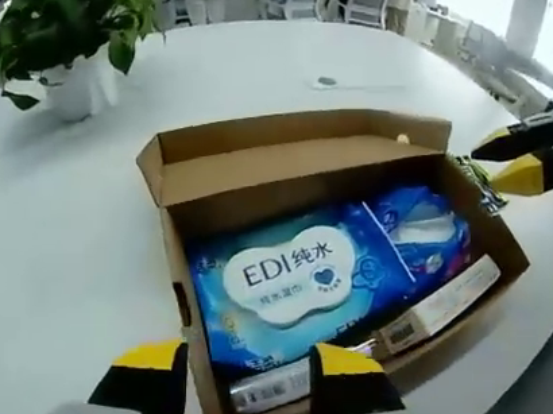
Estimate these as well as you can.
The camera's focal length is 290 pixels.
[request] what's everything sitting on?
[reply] a white table
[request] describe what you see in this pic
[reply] An open cardboard box holding blue packs and slim packages sits on a white table, with a potted plant nearby and black and yellow gripper fingers at the edges.
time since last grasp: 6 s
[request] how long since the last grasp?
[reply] 6 s
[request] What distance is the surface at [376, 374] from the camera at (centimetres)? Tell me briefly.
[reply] Its depth is about 8.4 cm.
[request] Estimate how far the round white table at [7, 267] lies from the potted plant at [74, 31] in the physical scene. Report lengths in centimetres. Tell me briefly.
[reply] My estimate is 33.8 cm.
